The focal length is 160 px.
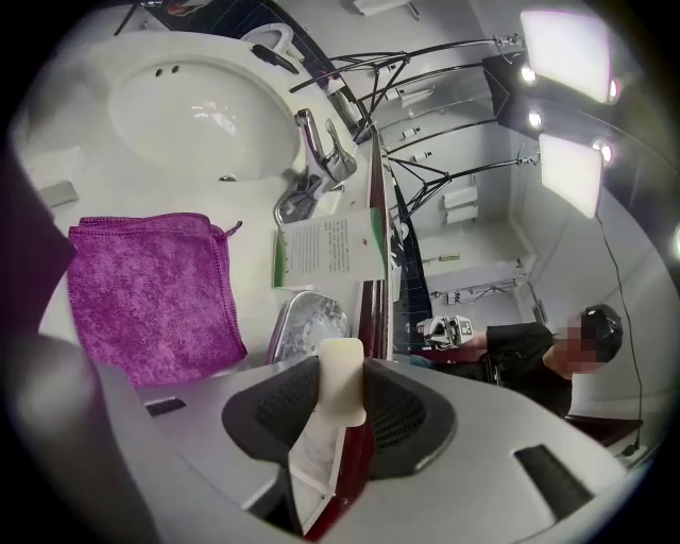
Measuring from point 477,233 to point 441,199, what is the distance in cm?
65.3

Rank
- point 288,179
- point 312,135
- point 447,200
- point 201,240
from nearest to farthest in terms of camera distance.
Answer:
point 201,240, point 312,135, point 288,179, point 447,200

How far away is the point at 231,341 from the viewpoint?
13.3 centimetres

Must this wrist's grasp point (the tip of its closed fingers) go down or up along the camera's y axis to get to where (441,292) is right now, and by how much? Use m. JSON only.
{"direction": "down", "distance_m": 0.180}

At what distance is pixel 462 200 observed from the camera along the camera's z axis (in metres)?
1.368

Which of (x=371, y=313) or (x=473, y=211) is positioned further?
(x=473, y=211)

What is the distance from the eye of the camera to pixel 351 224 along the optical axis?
0.195 meters

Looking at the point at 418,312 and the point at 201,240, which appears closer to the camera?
the point at 201,240

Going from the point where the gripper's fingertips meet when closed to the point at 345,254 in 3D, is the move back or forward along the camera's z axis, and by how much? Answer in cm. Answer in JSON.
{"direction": "forward", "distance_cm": 8.3}

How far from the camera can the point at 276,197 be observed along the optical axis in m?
0.242

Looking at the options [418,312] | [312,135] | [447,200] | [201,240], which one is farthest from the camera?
[418,312]

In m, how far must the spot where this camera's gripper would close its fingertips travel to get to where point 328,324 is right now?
0.056

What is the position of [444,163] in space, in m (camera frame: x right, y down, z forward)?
(0.956, -1.048, 1.161)

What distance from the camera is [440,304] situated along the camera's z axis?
2.020 meters

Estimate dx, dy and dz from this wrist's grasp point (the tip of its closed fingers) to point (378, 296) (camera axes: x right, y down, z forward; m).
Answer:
(0.051, -0.027, 0.080)

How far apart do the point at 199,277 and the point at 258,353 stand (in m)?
0.109

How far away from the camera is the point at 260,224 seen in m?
0.209

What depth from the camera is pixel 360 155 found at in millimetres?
615

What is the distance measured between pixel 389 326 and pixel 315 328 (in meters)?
0.079

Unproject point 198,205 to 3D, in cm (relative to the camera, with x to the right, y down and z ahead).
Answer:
(-16.2, -7.9, 13.6)

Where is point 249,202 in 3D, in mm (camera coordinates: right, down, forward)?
(-131, -103, 196)

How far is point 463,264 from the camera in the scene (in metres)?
1.525

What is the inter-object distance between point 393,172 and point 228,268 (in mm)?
1672

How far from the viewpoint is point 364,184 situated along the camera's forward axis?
39.2 centimetres

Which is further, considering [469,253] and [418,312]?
[418,312]

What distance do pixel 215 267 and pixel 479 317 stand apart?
8.023 feet

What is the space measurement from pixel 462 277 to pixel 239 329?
211.5 centimetres
